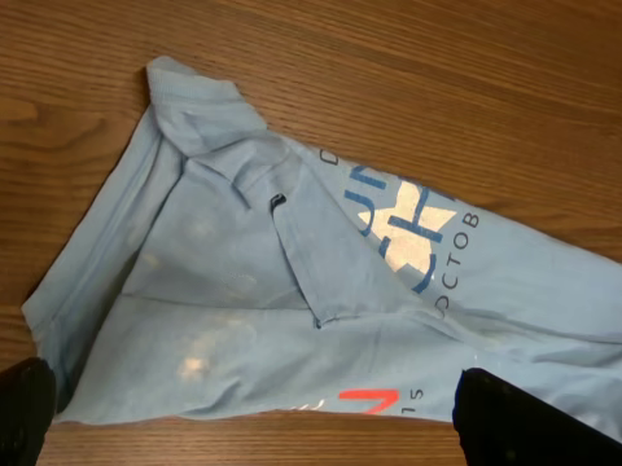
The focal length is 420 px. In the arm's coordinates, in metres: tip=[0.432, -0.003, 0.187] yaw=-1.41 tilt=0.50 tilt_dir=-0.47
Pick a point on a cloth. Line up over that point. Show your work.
Cloth: pixel (272, 280)
Going straight down, the gripper lands at: (169, 270)
Gap right in the picture ≈ 0.070 m
Gap up in the picture ≈ -0.010 m
Picture right, in the arm's axes = (cos(yaw), sin(yaw)) = (cos(-1.41), sin(-1.41)) = (0.160, -0.987)
Picture up, in the arm's axes = (-sin(yaw), cos(yaw)) = (0.987, 0.160)
Move = gap right · picture right + gap up · picture up = 0.070 · (0.160, -0.987) + (-0.010) · (0.987, 0.160) = (0.001, -0.071) m
New position = tip + move = (0.432, -0.003) + (0.001, -0.071) = (0.433, -0.074) m
Length of the move = √(0.001² + (-0.071)²) = 0.071 m
Lined up already (within 0.02 m)? 0.071 ≥ 0.02, so no
